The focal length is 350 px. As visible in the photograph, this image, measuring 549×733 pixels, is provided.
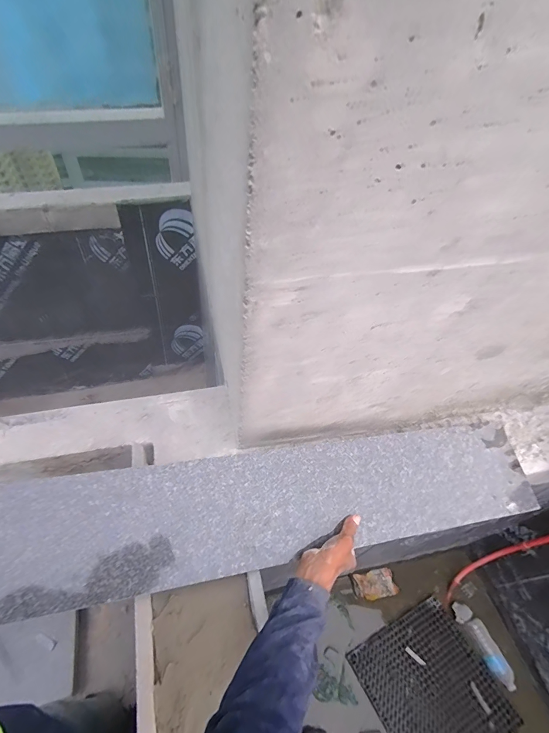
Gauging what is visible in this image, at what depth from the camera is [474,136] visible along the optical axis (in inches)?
15.27

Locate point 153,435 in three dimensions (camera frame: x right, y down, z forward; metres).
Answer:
(-0.284, 0.165, 0.775)

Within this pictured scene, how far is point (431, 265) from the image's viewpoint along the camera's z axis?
0.50 meters

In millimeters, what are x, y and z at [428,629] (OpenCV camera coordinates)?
(668, 1163, 1486)

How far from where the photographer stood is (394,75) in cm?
33.0

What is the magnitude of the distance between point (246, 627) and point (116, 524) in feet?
0.90

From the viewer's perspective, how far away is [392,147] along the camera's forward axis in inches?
14.65

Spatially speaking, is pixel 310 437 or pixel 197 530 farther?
pixel 310 437

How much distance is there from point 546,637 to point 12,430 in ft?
6.66

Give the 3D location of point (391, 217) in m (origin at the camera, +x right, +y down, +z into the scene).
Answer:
(0.128, -0.162, 0.430)

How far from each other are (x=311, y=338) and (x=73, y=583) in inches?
20.20

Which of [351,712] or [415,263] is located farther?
[351,712]

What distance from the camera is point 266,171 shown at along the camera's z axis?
0.36 meters

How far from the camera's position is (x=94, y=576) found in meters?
0.47

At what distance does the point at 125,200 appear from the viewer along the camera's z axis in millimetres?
1461

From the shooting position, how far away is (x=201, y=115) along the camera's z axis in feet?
4.68

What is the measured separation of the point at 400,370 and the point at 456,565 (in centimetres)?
144.5

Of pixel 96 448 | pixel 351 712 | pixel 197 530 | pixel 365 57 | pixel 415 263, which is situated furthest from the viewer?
pixel 351 712

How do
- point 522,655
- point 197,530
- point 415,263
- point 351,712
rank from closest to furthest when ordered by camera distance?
point 415,263 → point 197,530 → point 351,712 → point 522,655

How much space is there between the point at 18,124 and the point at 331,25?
1559 millimetres

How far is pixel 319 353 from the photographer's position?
1.903 ft

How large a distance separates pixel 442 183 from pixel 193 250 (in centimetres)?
141.1

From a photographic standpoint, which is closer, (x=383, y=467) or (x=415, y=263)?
(x=415, y=263)
